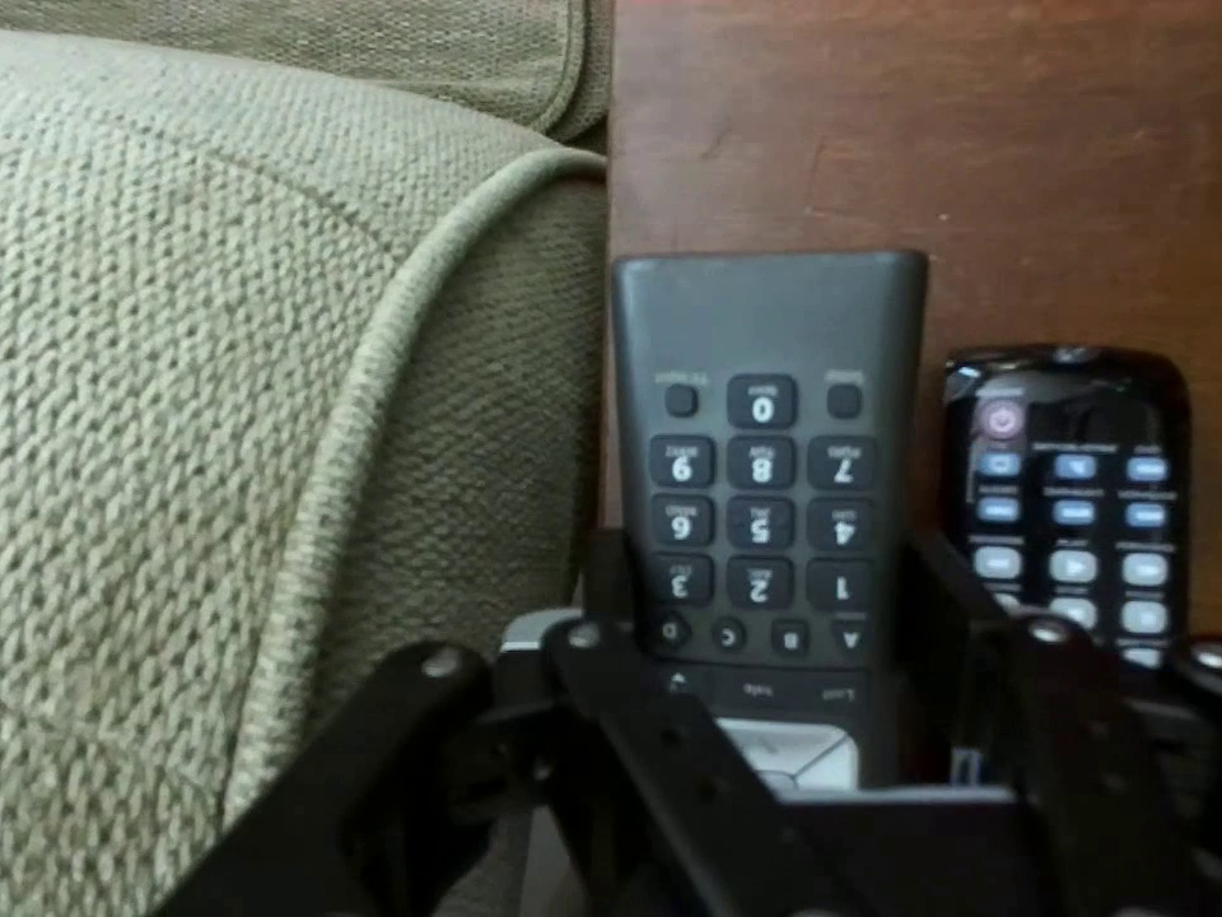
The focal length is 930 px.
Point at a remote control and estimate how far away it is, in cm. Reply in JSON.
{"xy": [764, 510], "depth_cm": 15.4}
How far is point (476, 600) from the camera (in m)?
0.177
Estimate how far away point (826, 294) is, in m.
0.147
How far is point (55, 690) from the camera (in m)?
0.121
